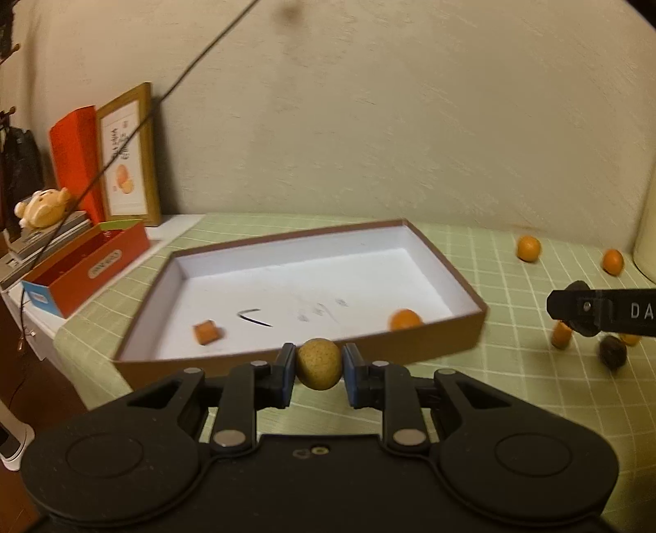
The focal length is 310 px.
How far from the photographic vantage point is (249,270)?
409 mm

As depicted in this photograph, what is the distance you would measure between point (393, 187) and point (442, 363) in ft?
1.160

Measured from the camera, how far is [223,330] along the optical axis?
1.009 feet

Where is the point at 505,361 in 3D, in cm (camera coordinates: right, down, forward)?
(16.9, 7.7, 23.4)

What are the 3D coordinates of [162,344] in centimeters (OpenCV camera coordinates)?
(-17.3, 7.3, 29.6)

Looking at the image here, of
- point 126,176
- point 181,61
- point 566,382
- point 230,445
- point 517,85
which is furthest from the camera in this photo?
point 126,176

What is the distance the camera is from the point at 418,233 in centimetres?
37.0

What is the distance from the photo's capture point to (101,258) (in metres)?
0.414

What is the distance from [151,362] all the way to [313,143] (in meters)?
0.450

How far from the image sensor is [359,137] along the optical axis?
1.585 ft

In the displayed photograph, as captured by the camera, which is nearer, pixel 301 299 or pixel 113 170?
pixel 301 299

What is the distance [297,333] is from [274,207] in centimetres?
37.9

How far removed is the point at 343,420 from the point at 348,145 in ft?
1.459

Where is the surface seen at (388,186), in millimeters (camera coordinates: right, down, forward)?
(118, -161, 511)

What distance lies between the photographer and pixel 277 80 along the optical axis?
0.468 meters

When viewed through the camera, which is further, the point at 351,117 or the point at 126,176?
the point at 126,176

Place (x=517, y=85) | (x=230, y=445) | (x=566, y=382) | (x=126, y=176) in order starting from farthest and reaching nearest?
1. (x=126, y=176)
2. (x=517, y=85)
3. (x=566, y=382)
4. (x=230, y=445)

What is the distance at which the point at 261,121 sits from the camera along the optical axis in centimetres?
52.1

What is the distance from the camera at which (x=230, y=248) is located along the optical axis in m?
0.395

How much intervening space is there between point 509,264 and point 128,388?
0.488 metres

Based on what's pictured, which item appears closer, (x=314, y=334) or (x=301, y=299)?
(x=314, y=334)

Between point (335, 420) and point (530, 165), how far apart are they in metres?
0.486

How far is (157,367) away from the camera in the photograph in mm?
217
